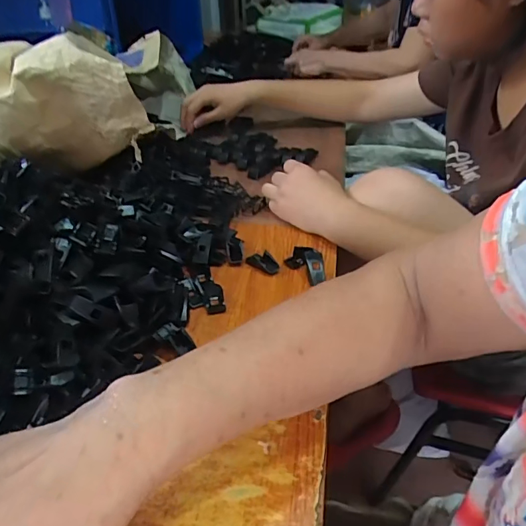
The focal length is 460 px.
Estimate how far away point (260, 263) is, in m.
0.512
